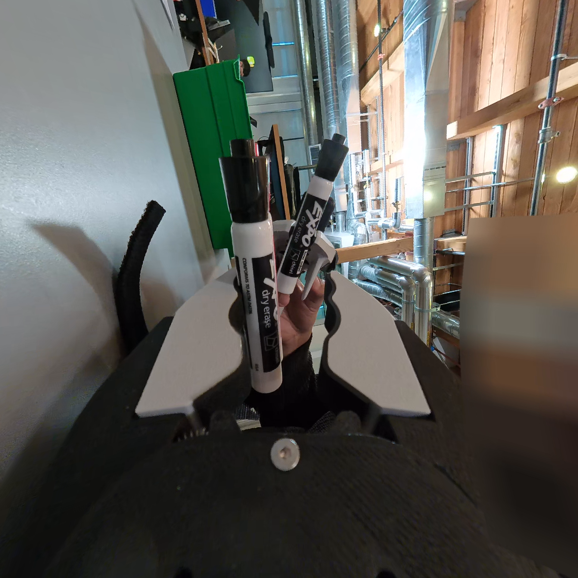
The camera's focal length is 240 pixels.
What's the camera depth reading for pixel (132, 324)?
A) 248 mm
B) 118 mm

B

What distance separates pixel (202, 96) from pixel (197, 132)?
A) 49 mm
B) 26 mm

A

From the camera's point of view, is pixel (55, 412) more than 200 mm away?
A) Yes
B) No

B

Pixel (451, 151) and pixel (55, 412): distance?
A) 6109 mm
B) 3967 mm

B

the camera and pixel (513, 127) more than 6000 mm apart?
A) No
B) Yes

A

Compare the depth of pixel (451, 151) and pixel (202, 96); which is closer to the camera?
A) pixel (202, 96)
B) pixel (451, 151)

A

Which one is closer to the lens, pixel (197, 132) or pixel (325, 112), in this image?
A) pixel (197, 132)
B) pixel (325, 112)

A

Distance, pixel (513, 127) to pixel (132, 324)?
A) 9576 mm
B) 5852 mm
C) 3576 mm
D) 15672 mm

C

